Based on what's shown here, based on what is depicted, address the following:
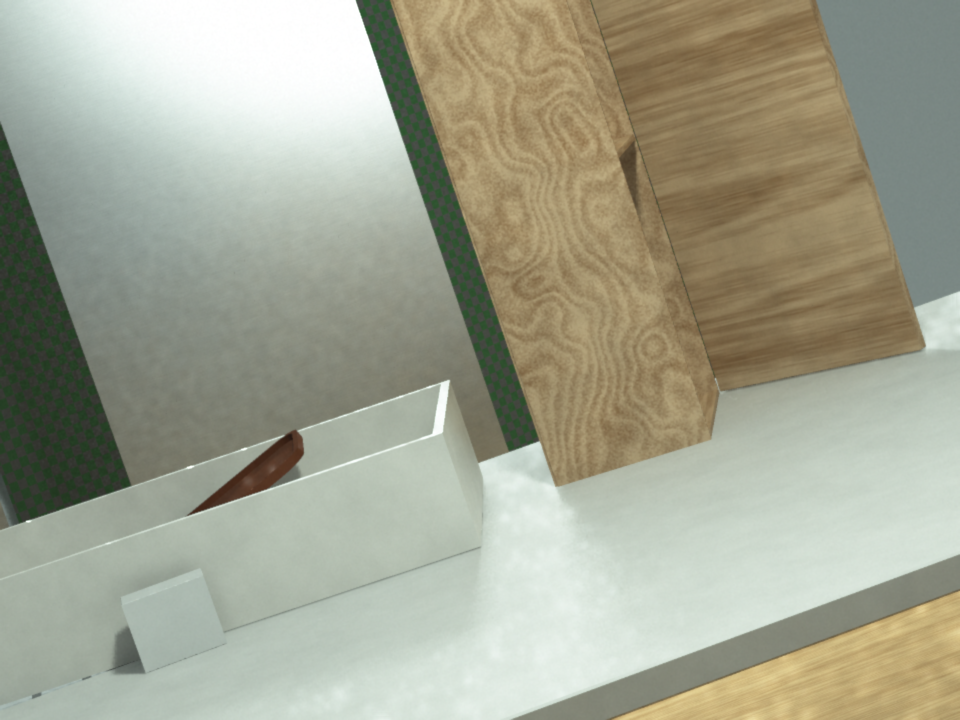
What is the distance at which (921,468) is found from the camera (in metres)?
2.122

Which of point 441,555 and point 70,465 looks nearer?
point 441,555

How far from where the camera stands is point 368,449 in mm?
2816

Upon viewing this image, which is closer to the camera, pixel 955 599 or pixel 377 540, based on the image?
pixel 377 540

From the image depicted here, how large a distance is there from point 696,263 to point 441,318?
180.6 cm

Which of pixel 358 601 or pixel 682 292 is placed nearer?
pixel 358 601

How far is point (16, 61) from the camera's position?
4.469 m

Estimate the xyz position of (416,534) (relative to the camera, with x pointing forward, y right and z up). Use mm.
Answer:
(2431, -63, -173)

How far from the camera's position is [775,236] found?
2752mm

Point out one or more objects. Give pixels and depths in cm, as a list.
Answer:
- box (173, 620): 237.5 cm

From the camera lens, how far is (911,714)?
3.727 metres

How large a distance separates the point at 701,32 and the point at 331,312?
1.938 meters

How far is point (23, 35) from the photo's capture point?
446.7cm

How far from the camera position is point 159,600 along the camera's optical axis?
237.2 centimetres

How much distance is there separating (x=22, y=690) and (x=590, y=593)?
0.680m

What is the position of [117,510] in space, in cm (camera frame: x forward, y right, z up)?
(282.6, -41.7, -17.3)

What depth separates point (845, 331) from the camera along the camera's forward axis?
2.734 m

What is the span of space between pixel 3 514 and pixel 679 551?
2634 millimetres
